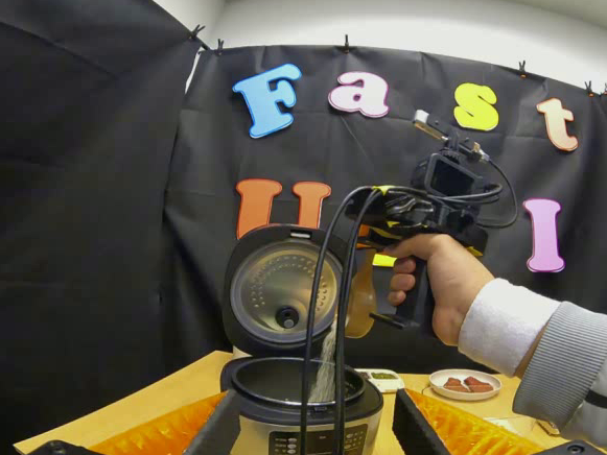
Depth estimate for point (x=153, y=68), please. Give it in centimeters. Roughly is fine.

approximately 99 cm

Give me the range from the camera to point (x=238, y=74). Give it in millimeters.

approximately 1214 mm

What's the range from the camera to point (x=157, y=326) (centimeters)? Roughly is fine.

approximately 101 cm

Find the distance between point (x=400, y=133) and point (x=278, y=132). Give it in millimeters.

approximately 423 mm

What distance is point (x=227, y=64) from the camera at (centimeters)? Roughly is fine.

approximately 123 cm

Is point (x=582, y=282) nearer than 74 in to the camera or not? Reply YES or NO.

YES

